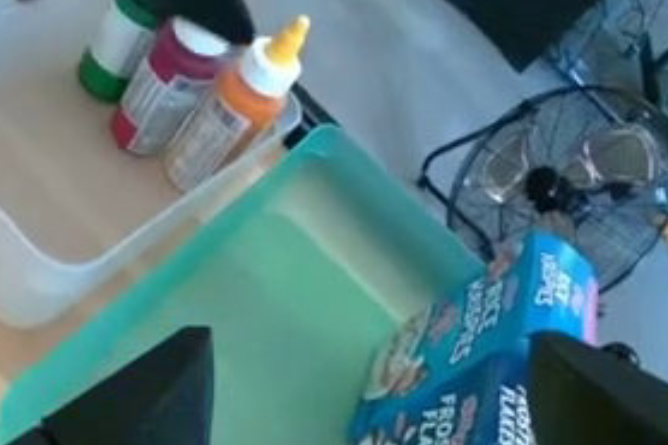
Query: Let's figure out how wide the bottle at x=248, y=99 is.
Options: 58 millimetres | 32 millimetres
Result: 32 millimetres
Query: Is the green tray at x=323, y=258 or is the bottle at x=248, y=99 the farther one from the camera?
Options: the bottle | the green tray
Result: the green tray
